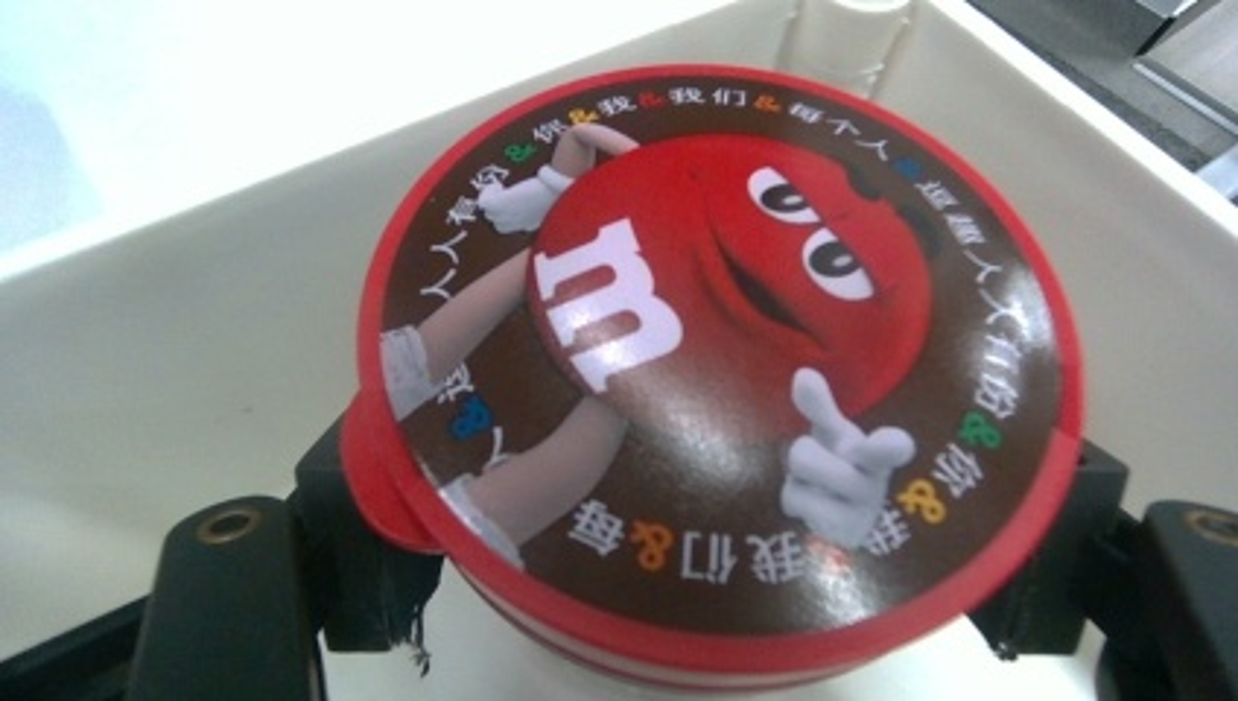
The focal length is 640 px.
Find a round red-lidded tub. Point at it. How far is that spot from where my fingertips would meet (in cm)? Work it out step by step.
Where the fingertips would meet: pixel (668, 387), depth ≈ 11.2 cm
Round red-lidded tub: pixel (716, 413), depth ≈ 4.4 cm
Ahead = object depth - fingertip depth = 4.4 - 11.2 = -6.8 cm
Right of the fingertips ≈ -0.2 cm
Down from the fingertips ≈ -0.2 cm
Straight-line distance = √(ahead² + right² + down²) = √((-6.8)² + (-0.2)² + (-0.2)²) = 6.8 cm
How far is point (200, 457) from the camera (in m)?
0.116
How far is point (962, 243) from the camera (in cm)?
5.3
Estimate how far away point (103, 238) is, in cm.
7.7
